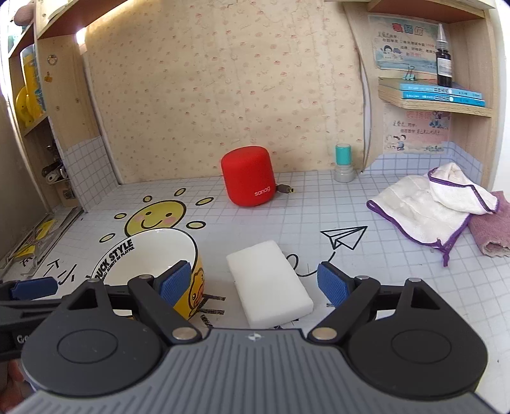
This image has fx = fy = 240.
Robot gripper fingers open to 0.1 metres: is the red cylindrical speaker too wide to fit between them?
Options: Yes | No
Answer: No
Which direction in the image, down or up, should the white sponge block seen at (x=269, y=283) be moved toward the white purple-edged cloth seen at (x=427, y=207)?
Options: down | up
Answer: up
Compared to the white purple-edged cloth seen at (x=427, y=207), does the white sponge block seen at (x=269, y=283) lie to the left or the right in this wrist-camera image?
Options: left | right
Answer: left
